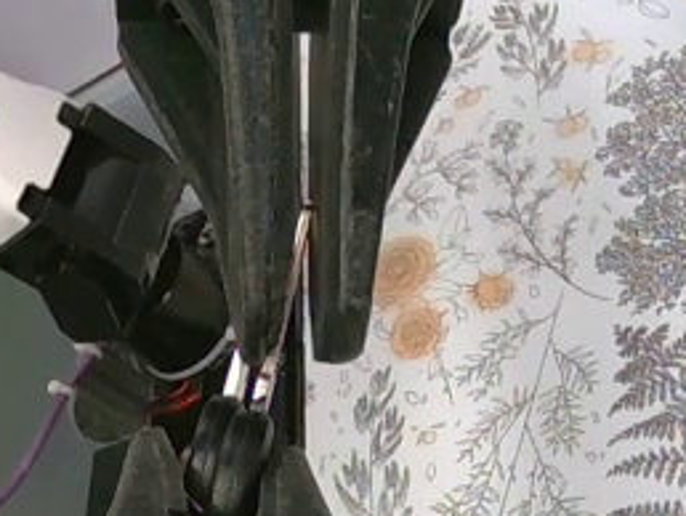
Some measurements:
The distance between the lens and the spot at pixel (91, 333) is 48.6 centimeters.
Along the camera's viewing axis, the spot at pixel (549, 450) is 41.7 centimeters out.
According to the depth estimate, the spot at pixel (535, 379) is 43.9 centimeters from the camera.
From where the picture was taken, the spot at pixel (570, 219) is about 47.9 centimeters away.
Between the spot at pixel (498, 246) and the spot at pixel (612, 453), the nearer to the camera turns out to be the spot at pixel (612, 453).
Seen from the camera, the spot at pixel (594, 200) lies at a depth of 47.8 centimeters.
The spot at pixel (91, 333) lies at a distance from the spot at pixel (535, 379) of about 20.4 centimeters.
